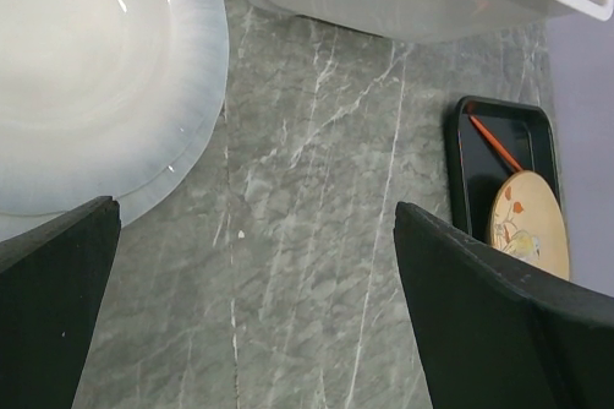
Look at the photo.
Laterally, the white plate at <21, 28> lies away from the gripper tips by 115 millimetres left.
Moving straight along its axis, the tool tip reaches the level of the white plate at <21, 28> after 105 millimetres.
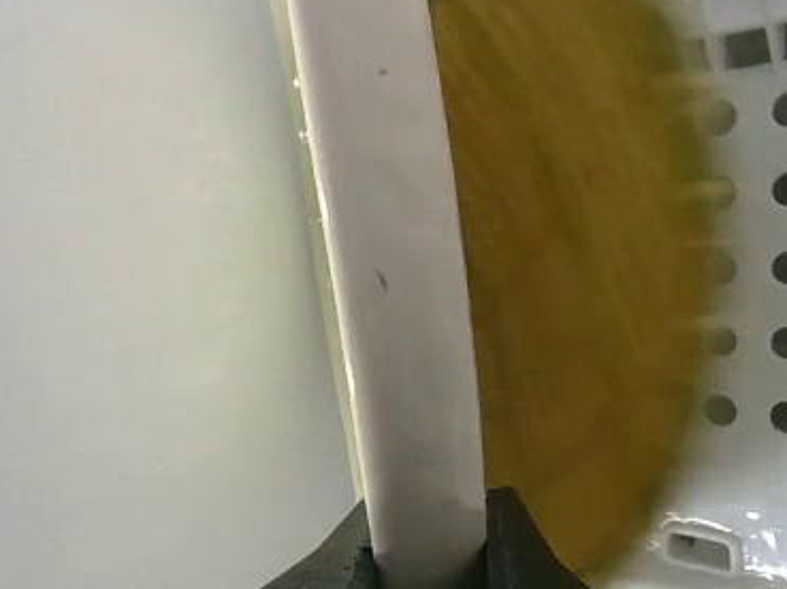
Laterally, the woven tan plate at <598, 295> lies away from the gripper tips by 35 millimetres right.
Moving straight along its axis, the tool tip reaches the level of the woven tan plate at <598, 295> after 69 millimetres.
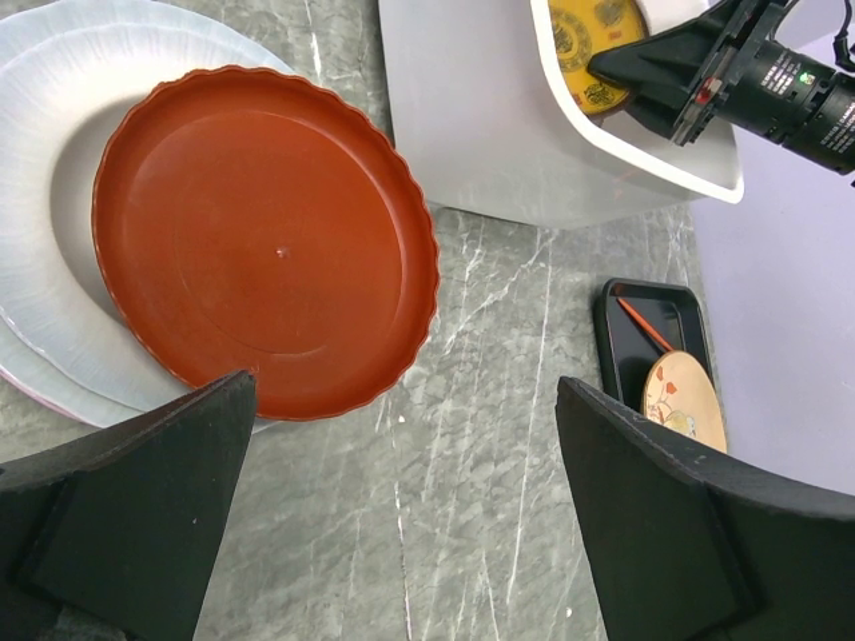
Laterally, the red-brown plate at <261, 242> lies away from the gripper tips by 78 millimetres left.
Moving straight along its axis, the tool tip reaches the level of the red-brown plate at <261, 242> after 116 millimetres.
